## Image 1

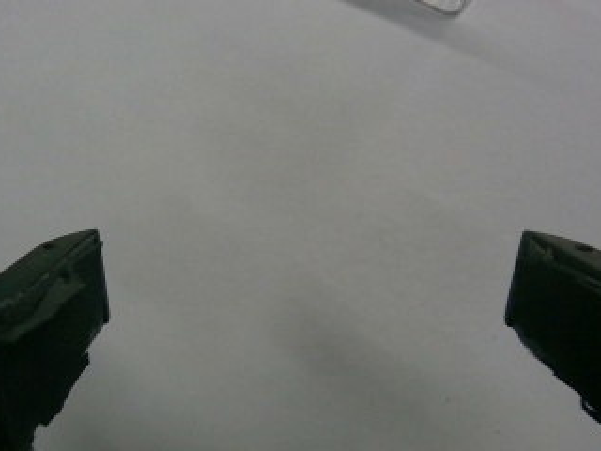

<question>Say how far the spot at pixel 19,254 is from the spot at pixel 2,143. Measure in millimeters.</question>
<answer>61 millimetres</answer>
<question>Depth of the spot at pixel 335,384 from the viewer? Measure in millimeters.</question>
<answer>148 millimetres</answer>
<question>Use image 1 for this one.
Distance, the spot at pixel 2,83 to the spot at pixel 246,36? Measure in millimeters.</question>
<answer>128 millimetres</answer>
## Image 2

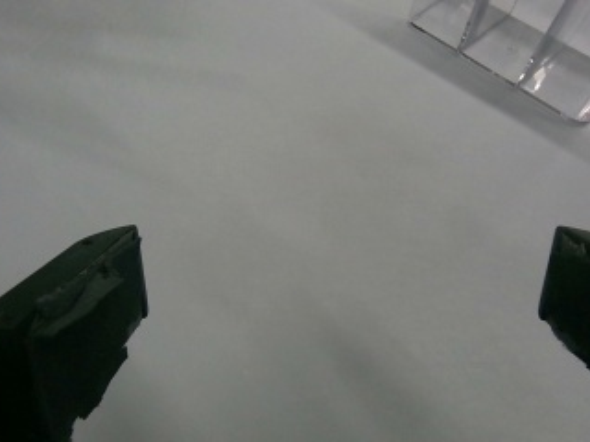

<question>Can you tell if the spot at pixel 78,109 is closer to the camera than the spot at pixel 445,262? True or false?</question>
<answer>false</answer>
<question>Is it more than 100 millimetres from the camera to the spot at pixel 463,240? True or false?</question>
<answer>true</answer>
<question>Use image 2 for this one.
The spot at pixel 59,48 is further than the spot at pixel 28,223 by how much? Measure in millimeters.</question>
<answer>60 millimetres</answer>
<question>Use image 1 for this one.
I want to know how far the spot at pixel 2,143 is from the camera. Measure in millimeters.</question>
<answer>181 millimetres</answer>
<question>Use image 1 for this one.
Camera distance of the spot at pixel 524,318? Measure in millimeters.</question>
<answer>88 millimetres</answer>
